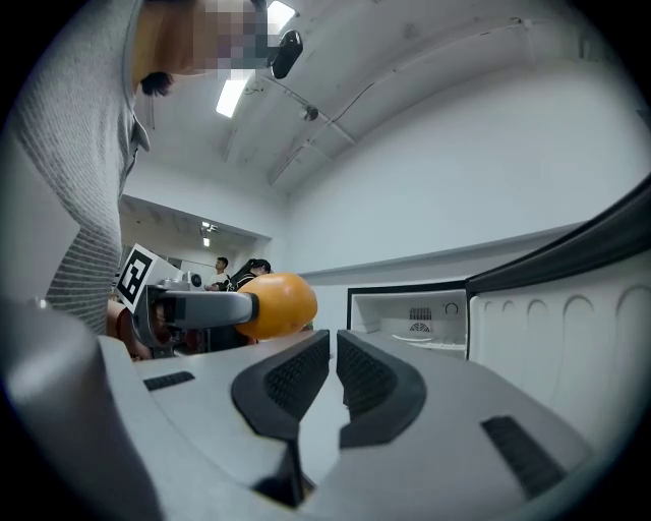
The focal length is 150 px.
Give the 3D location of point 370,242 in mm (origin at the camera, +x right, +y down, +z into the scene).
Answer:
(382, -122, 1343)

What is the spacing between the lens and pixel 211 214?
1920mm

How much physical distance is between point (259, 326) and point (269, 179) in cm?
323.2

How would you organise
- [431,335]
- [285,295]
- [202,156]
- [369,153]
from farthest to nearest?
[202,156] → [369,153] → [431,335] → [285,295]

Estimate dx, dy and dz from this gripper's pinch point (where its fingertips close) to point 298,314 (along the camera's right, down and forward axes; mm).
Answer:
(-19, -2, 21)

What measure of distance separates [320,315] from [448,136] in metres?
2.229

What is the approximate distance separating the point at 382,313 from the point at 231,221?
7.966 feet

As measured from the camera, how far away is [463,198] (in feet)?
2.620

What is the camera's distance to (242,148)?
6.811 feet

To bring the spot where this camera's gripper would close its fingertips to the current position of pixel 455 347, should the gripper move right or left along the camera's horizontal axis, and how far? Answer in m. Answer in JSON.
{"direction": "right", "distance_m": 0.356}

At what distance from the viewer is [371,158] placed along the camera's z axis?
1.531 m

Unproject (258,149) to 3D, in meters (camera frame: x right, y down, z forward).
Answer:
(-1.162, -1.804, 2.151)

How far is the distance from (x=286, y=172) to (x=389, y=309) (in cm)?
273.8

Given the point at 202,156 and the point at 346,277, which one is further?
the point at 202,156

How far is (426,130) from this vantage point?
3.439 feet

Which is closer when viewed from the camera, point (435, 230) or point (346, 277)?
point (435, 230)

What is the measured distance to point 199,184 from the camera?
6.005 feet

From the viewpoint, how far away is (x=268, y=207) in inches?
103.66

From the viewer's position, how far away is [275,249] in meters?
2.570

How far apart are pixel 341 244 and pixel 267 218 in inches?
65.07

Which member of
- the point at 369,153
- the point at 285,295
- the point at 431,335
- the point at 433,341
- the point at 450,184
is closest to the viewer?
the point at 285,295

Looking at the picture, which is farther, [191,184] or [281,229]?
[281,229]

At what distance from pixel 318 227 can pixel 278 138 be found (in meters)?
1.604

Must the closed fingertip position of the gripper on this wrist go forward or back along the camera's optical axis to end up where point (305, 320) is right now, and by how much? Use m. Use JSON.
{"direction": "forward", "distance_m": 0.027}

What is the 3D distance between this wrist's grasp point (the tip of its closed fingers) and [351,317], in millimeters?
473

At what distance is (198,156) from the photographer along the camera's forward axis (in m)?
1.817

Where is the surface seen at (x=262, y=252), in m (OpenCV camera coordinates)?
(-1.239, -0.065, 2.795)
